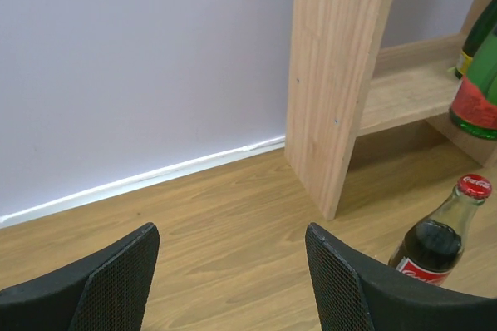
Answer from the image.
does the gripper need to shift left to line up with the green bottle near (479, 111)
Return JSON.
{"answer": false}
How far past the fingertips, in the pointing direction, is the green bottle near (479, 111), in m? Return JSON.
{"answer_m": 0.151}
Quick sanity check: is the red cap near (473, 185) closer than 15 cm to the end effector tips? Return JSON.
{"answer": false}
